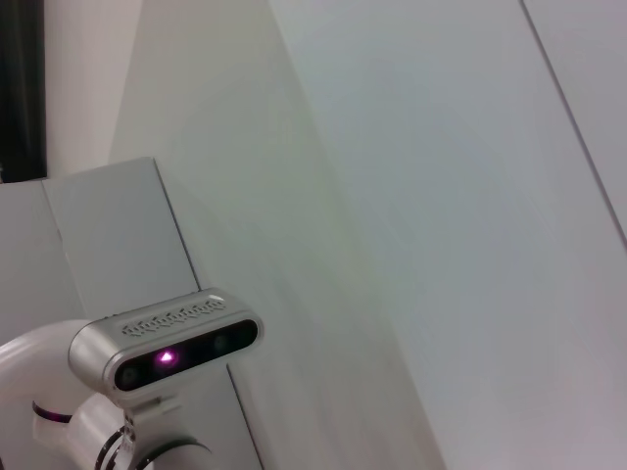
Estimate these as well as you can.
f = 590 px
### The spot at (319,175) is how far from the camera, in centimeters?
98.8 cm.

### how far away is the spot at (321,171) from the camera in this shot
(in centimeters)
97.8 cm.

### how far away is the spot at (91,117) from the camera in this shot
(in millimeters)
2122 mm.

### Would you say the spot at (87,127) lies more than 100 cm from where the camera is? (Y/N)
Y.

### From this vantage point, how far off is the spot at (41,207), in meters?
1.545 m.

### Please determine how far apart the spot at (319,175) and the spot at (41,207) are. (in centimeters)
90.9 cm.

